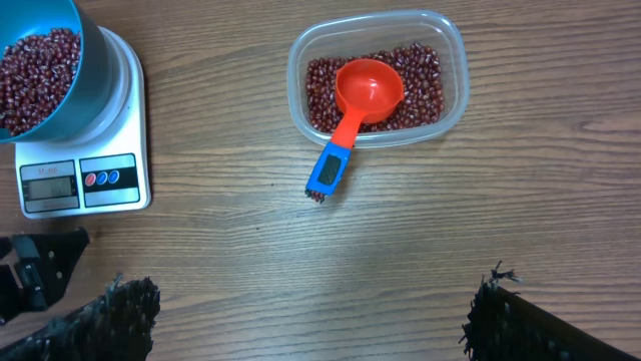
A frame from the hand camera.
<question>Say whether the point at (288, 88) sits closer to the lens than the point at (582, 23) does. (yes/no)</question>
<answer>yes</answer>
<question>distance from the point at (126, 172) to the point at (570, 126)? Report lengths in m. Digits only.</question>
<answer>0.484</answer>
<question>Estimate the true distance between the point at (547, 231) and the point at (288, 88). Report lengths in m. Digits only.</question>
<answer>0.298</answer>
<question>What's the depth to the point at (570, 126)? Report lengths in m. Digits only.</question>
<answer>0.340</answer>
